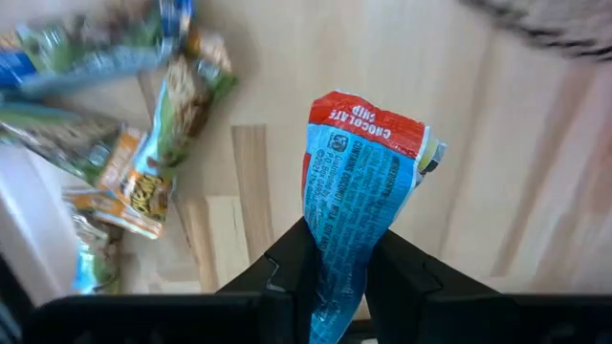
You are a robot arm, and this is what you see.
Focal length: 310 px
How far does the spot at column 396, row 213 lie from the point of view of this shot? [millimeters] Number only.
81
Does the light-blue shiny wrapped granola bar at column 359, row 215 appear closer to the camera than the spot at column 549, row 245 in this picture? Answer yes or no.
Yes.
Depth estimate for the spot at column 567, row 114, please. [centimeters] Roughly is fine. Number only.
21
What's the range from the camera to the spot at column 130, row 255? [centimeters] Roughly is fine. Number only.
24
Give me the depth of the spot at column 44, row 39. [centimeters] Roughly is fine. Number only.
15
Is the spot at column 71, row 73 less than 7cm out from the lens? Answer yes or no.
No.
